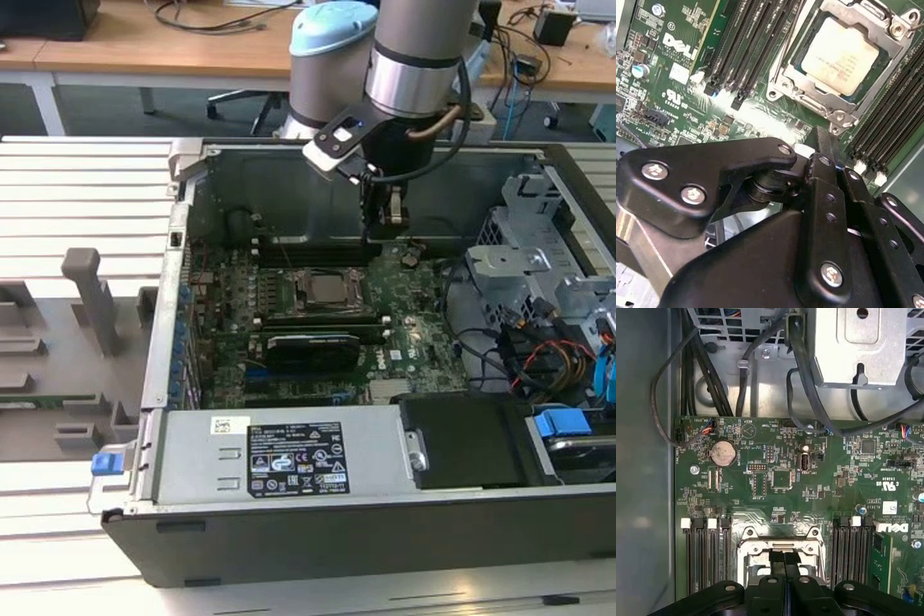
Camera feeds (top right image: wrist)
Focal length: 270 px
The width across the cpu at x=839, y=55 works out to four centimetres.
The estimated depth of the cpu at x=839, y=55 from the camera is eighteen centimetres.
